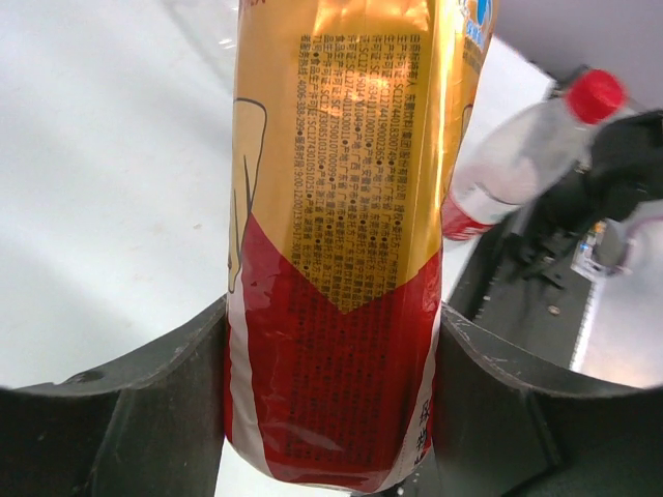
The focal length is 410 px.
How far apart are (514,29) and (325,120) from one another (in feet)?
2.349

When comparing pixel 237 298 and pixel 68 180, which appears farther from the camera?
pixel 68 180

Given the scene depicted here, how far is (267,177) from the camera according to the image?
3.77 inches

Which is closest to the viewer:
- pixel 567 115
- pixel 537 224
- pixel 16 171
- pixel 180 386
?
pixel 180 386

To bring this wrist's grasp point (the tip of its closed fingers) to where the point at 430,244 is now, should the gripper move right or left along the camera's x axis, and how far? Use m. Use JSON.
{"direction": "right", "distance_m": 0.024}

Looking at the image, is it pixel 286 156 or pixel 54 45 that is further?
pixel 54 45

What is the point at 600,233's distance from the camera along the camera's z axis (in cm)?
51.4

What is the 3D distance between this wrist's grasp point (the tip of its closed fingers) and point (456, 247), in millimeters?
334

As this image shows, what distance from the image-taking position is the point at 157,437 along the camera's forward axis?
7.6 centimetres

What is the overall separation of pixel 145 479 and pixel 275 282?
4.7 cm

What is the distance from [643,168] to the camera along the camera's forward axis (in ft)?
1.219

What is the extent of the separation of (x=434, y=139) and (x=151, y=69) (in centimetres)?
43.3

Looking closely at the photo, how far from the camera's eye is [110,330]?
1.061 ft

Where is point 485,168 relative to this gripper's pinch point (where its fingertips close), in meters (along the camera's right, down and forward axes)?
(0.122, -0.085, 0.174)

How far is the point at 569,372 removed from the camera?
7.7cm

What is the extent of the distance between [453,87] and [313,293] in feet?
0.185

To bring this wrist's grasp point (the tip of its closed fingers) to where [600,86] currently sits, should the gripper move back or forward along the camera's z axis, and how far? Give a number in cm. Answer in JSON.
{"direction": "forward", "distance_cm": 10.6}

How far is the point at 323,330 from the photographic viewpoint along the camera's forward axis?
0.324 feet

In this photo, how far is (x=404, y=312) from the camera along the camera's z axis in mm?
97

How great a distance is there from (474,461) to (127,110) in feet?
1.426

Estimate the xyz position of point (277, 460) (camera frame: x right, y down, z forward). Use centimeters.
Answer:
(-1.5, 5.5, 10.6)

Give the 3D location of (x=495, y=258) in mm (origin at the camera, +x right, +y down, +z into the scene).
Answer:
(185, 8, 465)

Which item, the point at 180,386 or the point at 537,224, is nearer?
the point at 180,386

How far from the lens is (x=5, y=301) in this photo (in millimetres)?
310

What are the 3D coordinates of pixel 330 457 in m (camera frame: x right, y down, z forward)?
(-0.001, 0.053, 0.104)

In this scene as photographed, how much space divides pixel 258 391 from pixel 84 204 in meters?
0.331

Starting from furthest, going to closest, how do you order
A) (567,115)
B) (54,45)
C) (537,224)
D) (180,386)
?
(537,224) > (54,45) > (567,115) > (180,386)
